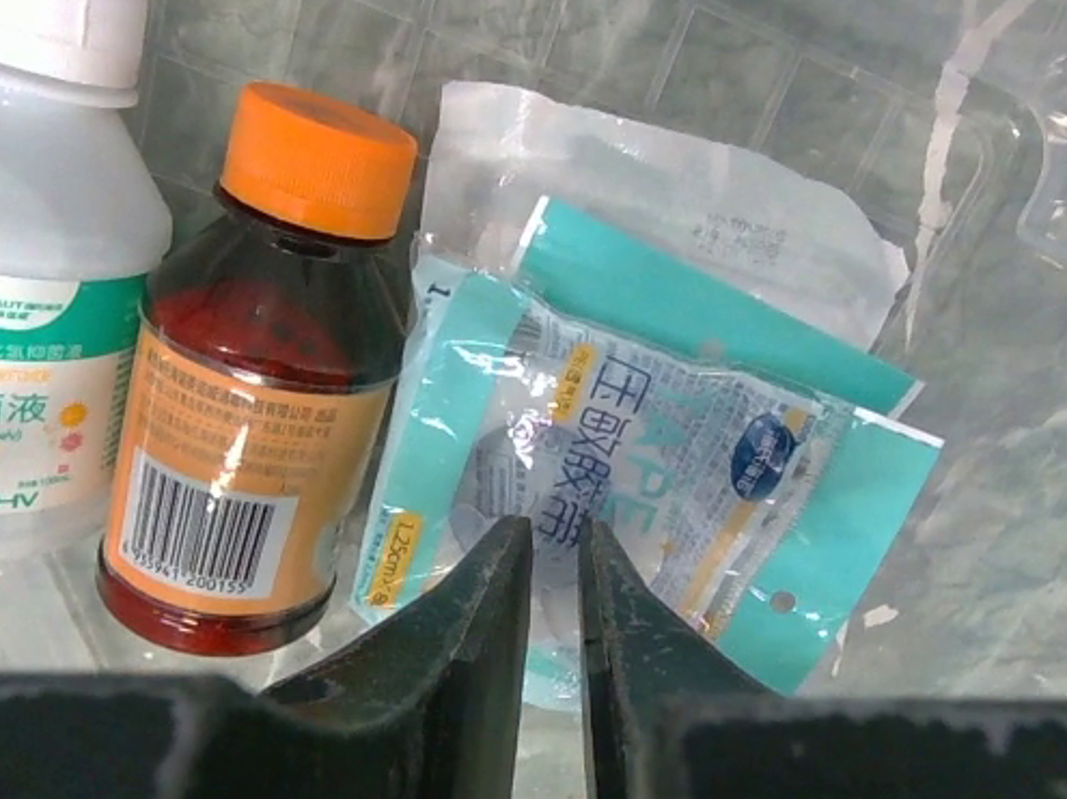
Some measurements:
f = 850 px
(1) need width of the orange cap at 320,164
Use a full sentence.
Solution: Side to side, the width of the orange cap at 320,164 is about 0.027 m.
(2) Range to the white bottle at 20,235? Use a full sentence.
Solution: In camera coordinates, the white bottle at 20,235 has a depth of 0.125 m.
